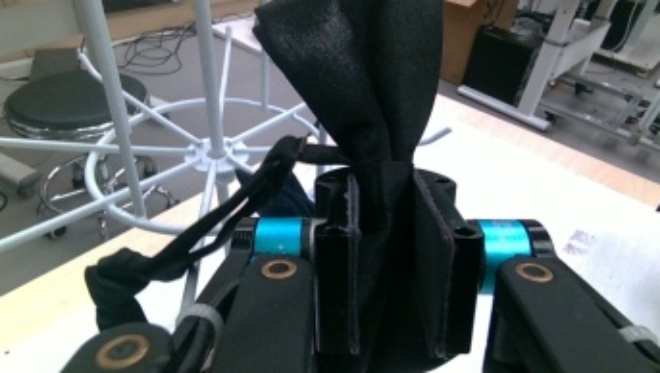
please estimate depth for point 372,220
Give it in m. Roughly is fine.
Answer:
0.09 metres
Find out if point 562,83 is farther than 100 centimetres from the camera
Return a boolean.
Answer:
True
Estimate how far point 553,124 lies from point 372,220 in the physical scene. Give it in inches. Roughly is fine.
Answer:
88 inches
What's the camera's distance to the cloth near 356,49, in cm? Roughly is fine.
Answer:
8 centimetres
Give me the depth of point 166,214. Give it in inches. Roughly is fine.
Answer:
18 inches
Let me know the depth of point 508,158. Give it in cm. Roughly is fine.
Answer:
58 centimetres
